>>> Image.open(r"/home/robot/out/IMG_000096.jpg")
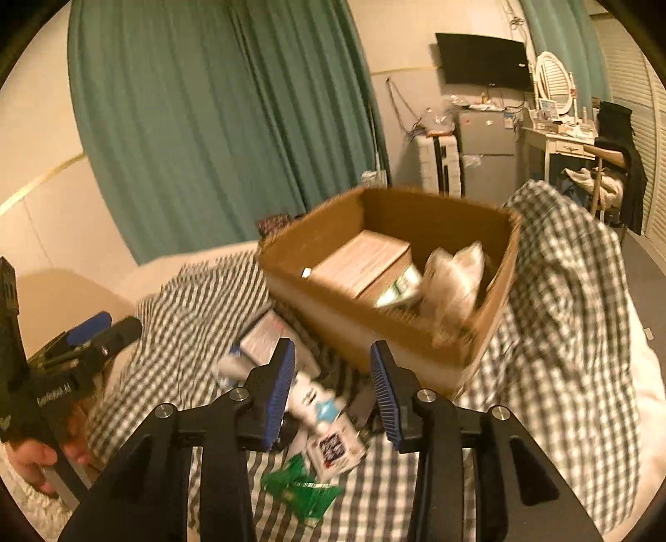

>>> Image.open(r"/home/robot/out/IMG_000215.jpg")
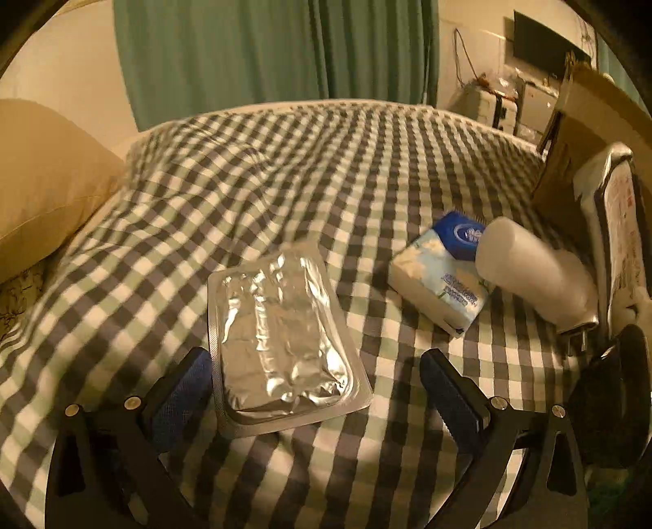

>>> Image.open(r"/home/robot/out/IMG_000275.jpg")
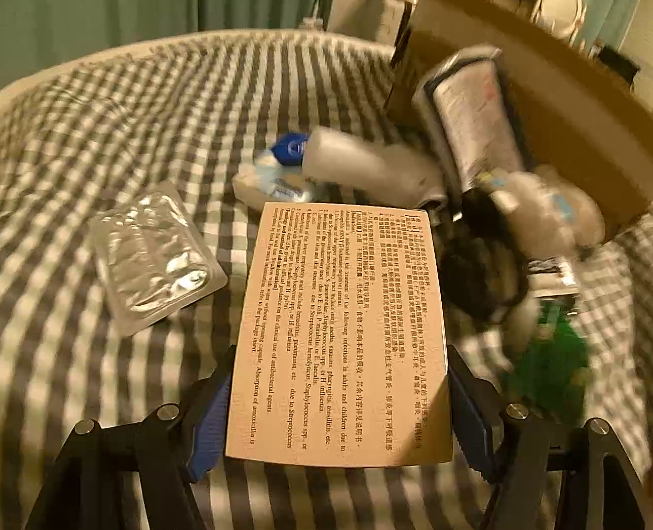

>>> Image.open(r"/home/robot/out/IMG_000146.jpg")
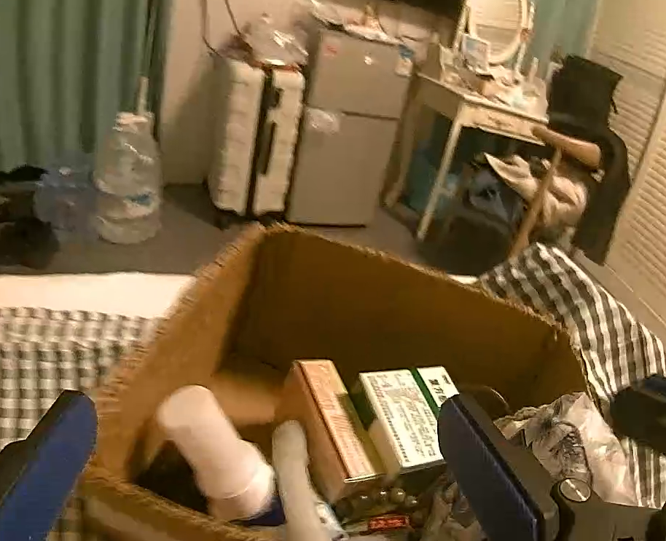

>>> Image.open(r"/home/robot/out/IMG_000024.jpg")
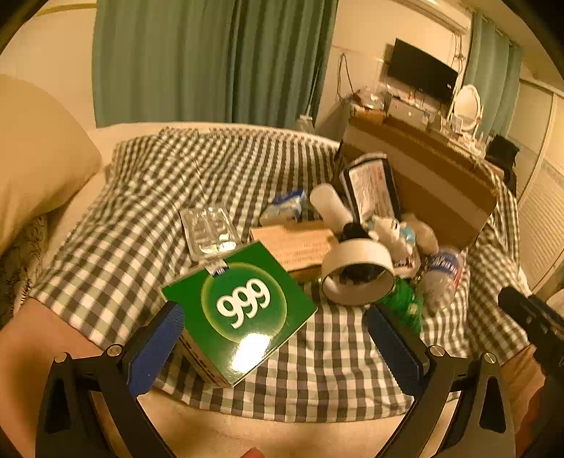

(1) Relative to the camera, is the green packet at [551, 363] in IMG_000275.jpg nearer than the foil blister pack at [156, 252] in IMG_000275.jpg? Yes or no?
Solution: Yes
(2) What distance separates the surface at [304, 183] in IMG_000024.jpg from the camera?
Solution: The estimated depth of the surface at [304, 183] in IMG_000024.jpg from the camera is 0.424 metres.
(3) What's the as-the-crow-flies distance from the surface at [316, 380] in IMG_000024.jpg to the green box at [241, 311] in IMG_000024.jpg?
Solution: Measured in 3D, the distance from the surface at [316, 380] in IMG_000024.jpg to the green box at [241, 311] in IMG_000024.jpg is 0.114 metres.
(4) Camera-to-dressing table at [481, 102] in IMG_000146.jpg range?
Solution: The camera is separated from the dressing table at [481, 102] in IMG_000146.jpg by 1.715 metres.
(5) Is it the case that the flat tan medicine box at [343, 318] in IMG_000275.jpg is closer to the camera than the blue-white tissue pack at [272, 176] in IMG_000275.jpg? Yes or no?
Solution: Yes
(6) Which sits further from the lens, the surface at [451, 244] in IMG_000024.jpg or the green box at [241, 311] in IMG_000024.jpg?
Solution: When the green box at [241, 311] in IMG_000024.jpg and the surface at [451, 244] in IMG_000024.jpg are compared by camera distance, the farther is the surface at [451, 244] in IMG_000024.jpg.
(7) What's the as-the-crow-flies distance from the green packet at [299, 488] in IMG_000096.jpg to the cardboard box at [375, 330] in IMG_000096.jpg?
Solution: The real-world distance between the green packet at [299, 488] in IMG_000096.jpg and the cardboard box at [375, 330] in IMG_000096.jpg is approximately 0.186 metres.
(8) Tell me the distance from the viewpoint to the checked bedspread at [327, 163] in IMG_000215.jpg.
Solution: The range from the camera to the checked bedspread at [327, 163] in IMG_000215.jpg is 0.221 metres.
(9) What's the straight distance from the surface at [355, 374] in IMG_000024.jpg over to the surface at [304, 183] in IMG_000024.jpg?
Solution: Taking depth into account, the surface at [355, 374] in IMG_000024.jpg and the surface at [304, 183] in IMG_000024.jpg are 0.338 metres apart.
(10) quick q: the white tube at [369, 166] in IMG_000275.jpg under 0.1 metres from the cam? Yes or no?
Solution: No
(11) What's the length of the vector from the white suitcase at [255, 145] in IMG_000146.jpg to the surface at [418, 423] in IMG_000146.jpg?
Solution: The distance of the white suitcase at [255, 145] in IMG_000146.jpg from the surface at [418, 423] in IMG_000146.jpg is about 1.463 metres.
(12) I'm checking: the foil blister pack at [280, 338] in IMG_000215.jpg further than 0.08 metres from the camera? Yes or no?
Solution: Yes
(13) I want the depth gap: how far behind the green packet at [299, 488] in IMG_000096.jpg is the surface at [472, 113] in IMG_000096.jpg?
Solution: The depth of the surface at [472, 113] in IMG_000096.jpg exceeds that of the green packet at [299, 488] in IMG_000096.jpg by 0.977 metres.
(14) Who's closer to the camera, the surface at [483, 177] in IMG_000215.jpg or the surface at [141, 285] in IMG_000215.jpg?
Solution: Measured from the camera, the closer of the surface at [483, 177] in IMG_000215.jpg and the surface at [141, 285] in IMG_000215.jpg is the surface at [141, 285] in IMG_000215.jpg.
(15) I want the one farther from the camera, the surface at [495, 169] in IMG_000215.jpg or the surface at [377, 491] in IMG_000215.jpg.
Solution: Between the surface at [495, 169] in IMG_000215.jpg and the surface at [377, 491] in IMG_000215.jpg, the greater distance from the camera belongs to the surface at [495, 169] in IMG_000215.jpg.
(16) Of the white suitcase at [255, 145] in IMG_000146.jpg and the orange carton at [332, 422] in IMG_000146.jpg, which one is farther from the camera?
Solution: Measured from the camera, the farther of the orange carton at [332, 422] in IMG_000146.jpg and the white suitcase at [255, 145] in IMG_000146.jpg is the white suitcase.
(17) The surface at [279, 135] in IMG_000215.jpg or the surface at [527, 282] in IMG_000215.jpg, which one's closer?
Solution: Between the surface at [527, 282] in IMG_000215.jpg and the surface at [279, 135] in IMG_000215.jpg, the one more in the foreground is the surface at [527, 282] in IMG_000215.jpg.
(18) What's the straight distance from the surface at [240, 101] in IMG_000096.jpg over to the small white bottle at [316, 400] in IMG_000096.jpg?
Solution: distance from the surface at [240, 101] in IMG_000096.jpg to the small white bottle at [316, 400] in IMG_000096.jpg is roughly 2.066 metres
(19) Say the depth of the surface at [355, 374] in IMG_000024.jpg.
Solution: The distance from the camera to the surface at [355, 374] in IMG_000024.jpg comes out to 0.182 metres.
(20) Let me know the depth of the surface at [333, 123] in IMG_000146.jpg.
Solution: The picture puts the surface at [333, 123] in IMG_000146.jpg at a depth of 1.650 metres.
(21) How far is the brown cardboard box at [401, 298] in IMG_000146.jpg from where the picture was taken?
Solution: The z-distance from the camera to the brown cardboard box at [401, 298] in IMG_000146.jpg is 0.347 metres.
